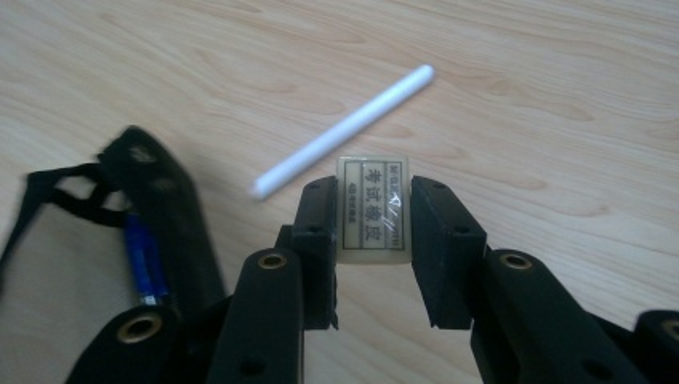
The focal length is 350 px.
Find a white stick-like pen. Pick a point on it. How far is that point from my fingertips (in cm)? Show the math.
Where the fingertips would meet: at (366, 212), depth ≈ 11.2 cm
White stick-like pen: at (281, 173), depth ≈ 21.3 cm
Forward = object depth - fingertip depth = 21.3 - 11.2 = 10.1 cm
Right of the fingertips ≈ -4.4 cm
Down from the fingertips ≈ -1.8 cm
Total distance = sqrt(forward^2 + right^2 + down^2) = sqrt(10.1^2 + (-4.4)^2 + (-1.8)^2) = 11.2 cm
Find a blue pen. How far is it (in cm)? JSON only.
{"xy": [140, 242], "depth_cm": 20.6}
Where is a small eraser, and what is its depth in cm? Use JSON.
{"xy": [373, 191], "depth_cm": 10.7}
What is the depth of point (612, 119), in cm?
21.4
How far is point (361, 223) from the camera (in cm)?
10.1
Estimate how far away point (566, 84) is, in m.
0.229
